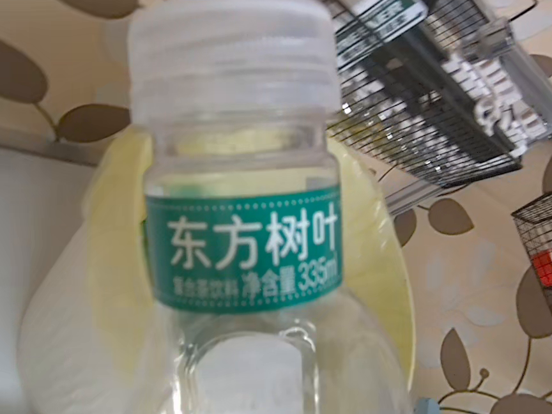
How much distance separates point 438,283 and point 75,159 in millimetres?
714

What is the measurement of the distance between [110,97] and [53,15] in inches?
4.61

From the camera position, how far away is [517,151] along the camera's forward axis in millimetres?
428

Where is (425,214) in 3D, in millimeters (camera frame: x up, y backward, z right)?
(-16, -927, 324)

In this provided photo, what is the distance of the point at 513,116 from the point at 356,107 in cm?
15.8

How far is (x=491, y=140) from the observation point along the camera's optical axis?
38.7 centimetres

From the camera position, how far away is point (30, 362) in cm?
37.9

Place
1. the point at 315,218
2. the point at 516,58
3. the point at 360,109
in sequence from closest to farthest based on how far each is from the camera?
1. the point at 315,218
2. the point at 360,109
3. the point at 516,58

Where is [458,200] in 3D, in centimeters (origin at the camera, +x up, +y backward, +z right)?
(1.0, -87.9, 37.3)

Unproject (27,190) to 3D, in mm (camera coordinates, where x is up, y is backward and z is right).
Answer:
(17, -484, -282)

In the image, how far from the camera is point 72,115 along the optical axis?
51.5 cm

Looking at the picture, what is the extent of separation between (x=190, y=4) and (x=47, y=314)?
34.5 cm

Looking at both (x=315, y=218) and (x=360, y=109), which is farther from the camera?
(x=360, y=109)

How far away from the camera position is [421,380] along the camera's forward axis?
0.882 metres

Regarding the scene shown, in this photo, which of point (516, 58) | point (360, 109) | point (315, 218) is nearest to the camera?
point (315, 218)

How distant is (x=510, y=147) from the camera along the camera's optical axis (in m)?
0.421

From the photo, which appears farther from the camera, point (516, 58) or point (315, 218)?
point (516, 58)

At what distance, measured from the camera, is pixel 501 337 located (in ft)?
2.577

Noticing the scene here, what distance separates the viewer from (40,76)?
453mm

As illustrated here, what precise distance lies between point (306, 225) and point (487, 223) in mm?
862

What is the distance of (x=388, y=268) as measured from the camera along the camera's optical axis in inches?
15.52

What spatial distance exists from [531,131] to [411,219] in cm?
55.6
